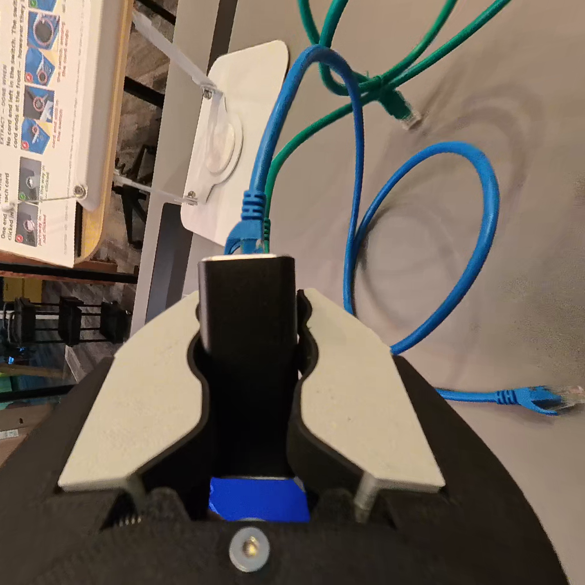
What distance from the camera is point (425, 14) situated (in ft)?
0.912

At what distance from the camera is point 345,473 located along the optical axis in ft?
0.206

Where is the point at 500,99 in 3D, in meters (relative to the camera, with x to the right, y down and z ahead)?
(0.128, -0.119, 0.239)

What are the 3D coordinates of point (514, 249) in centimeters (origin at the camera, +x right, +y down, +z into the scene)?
(13.3, -2.4, 22.5)

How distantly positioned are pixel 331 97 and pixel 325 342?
0.304m

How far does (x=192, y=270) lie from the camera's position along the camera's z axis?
1.596ft

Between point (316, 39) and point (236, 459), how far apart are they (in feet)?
0.783

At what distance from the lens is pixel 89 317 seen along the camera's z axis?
122.01 inches

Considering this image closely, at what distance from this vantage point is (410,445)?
0.226ft

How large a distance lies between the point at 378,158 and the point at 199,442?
0.922 ft

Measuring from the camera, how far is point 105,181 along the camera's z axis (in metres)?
0.308

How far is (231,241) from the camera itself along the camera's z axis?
0.394 ft

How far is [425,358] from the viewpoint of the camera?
0.827ft

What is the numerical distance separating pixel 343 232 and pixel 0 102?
34.0 centimetres

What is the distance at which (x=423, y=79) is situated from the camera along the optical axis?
0.274 m

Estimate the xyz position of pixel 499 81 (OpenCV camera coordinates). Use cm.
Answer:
(12.7, -13.0, 24.0)

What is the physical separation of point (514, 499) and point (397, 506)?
2.1 centimetres
